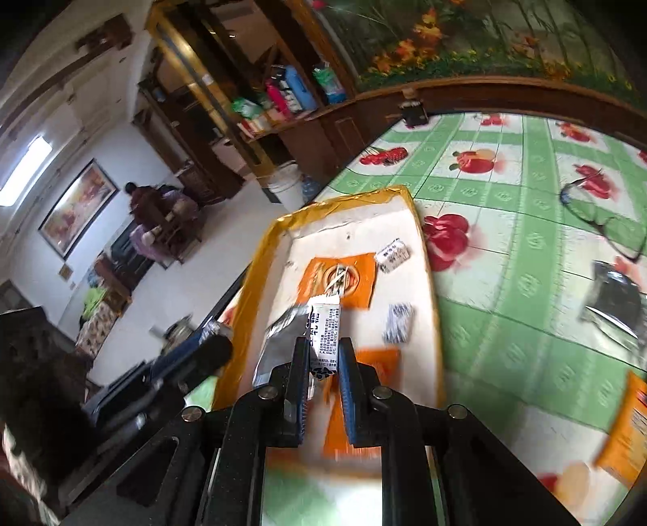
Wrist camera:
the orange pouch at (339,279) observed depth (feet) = 0.9
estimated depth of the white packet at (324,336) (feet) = 0.4
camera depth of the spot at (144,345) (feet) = 7.1
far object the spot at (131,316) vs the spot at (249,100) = spot at (131,316)
